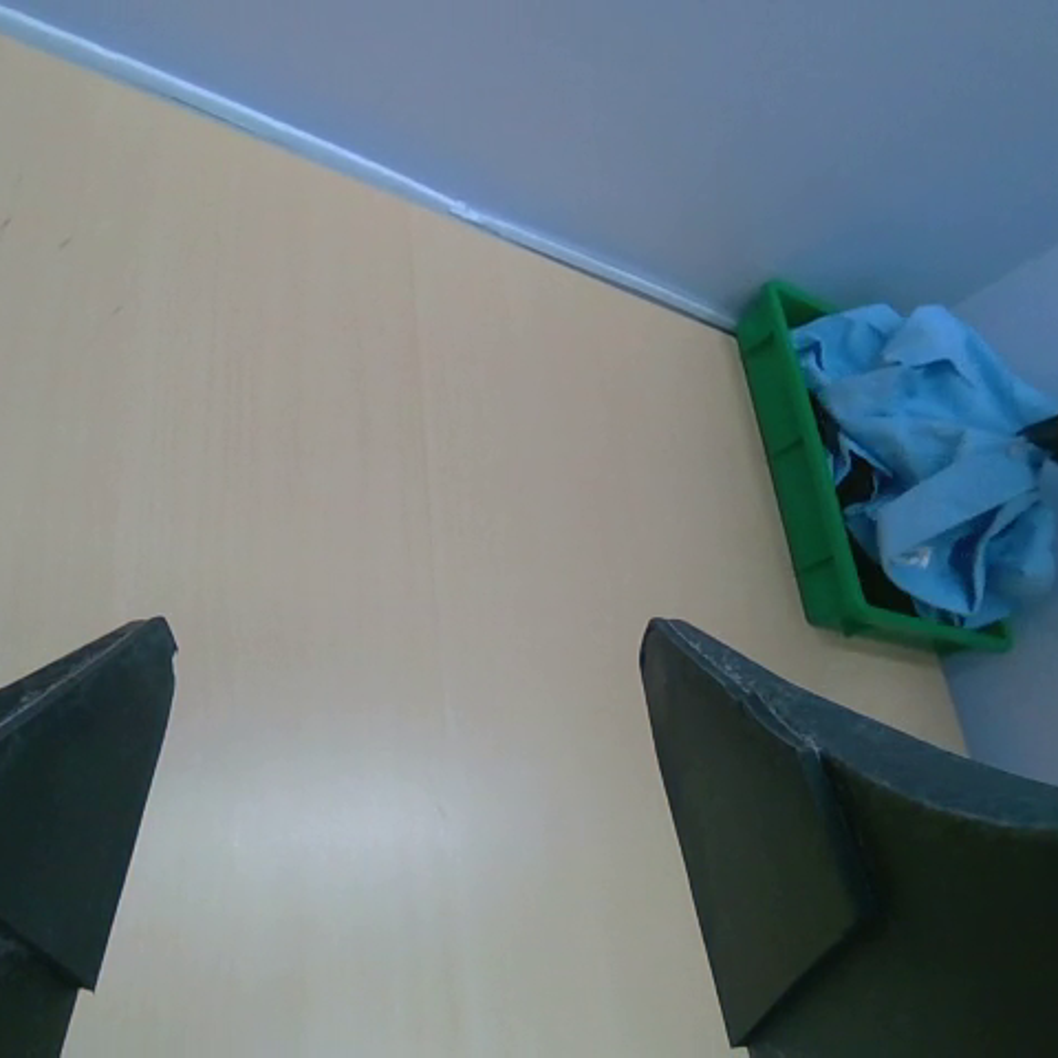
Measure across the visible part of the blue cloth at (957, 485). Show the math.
Actual size: about 28.7 cm
Edge pixels: (908, 316), (996, 619)
Size in the image = sqrt((996 - 908)^2 + (619 - 316)^2) = 316 px
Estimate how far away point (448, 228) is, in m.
0.720
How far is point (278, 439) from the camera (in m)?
0.543
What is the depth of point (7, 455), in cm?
44.9
